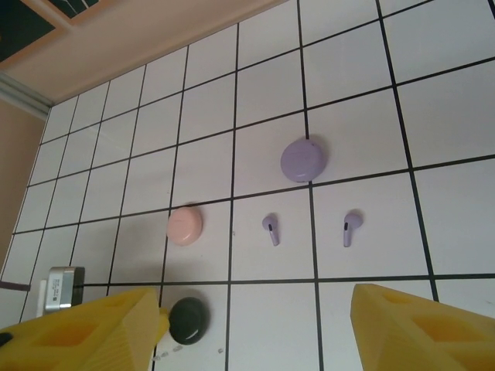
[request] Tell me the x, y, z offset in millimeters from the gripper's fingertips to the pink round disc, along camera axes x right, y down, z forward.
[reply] [-80, 14, 284]
